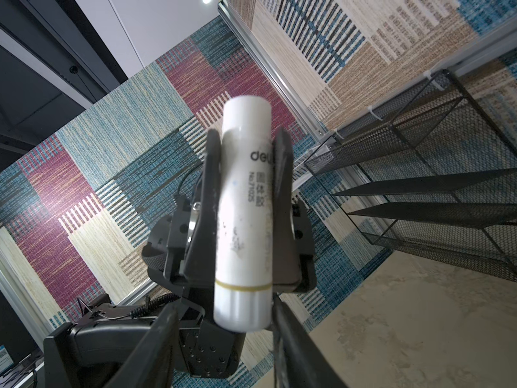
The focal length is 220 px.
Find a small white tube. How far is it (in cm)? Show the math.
Position in the image: (243, 218)
Endpoints: (217, 213), (273, 215)
Size in pixels = √((273 − 217)² + (215 − 213)²) = 56 px
Actual size ≈ 2.4 cm
Depth = focal length × actual size ÷ size in pixels = 220 × 2.4 ÷ 56 = 9.4 cm
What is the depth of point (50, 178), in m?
0.684
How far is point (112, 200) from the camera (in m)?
0.692
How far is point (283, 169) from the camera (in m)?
0.087
